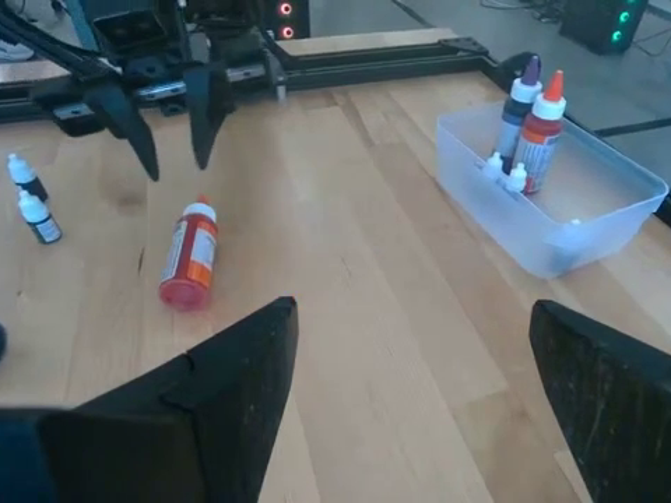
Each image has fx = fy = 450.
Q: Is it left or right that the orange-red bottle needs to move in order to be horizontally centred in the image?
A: right
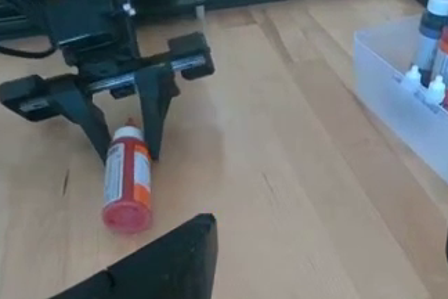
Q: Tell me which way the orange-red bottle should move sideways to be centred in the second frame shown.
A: right
